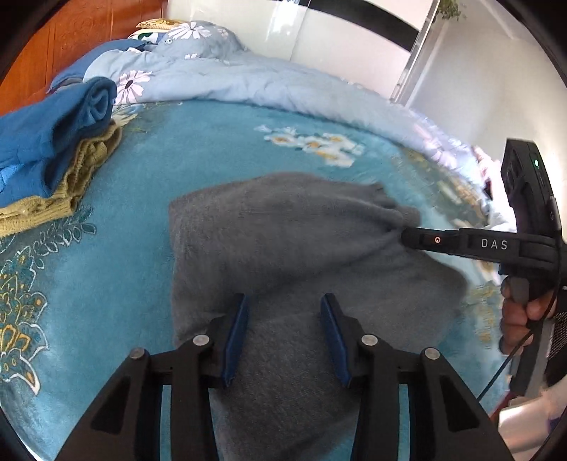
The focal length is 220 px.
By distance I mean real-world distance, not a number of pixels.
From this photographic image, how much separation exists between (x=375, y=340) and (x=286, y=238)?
0.245 feet

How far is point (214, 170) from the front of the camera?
257 millimetres

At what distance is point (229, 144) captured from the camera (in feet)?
1.004

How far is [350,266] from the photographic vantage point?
0.145m

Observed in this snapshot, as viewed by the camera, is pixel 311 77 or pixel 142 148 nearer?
pixel 142 148

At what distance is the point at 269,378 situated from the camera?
3.55 inches

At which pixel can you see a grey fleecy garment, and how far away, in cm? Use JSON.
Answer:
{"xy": [284, 231], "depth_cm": 12.8}

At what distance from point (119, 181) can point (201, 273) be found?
21.0 cm

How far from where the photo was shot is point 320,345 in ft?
0.346

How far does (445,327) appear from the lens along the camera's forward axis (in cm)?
12.7

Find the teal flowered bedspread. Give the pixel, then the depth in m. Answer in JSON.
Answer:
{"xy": [213, 142], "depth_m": 0.301}

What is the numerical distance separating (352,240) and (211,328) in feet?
0.358

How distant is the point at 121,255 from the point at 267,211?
5.45 inches

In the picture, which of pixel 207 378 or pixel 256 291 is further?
pixel 256 291

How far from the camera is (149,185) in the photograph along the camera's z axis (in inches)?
8.40

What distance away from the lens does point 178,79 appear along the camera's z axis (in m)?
0.374

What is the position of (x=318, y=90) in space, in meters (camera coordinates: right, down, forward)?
(0.096, -0.412, 0.474)

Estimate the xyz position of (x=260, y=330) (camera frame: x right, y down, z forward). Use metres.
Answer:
(-0.011, 0.045, 0.107)
